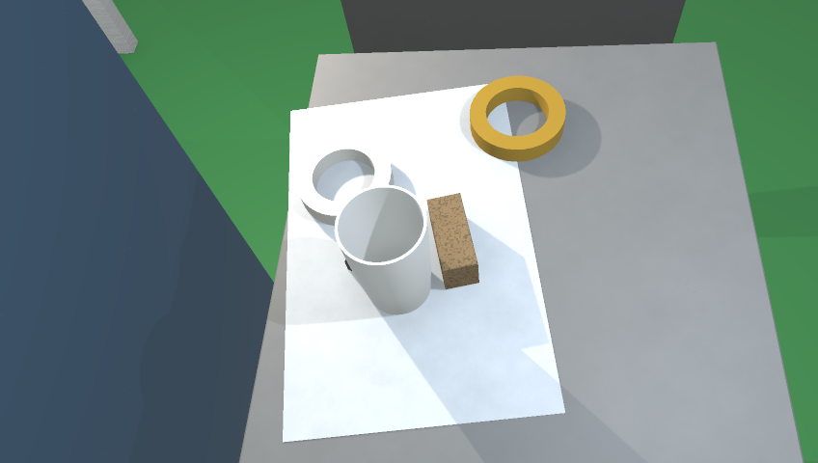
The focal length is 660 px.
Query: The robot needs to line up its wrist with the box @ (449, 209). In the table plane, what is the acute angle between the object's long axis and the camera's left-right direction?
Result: About 80°
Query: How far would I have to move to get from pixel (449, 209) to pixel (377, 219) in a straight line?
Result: About 0.09 m
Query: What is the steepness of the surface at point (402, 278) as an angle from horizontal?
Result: About 87°
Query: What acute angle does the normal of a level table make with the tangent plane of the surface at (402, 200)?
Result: About 2°
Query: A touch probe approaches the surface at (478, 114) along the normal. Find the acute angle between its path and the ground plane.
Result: About 90°
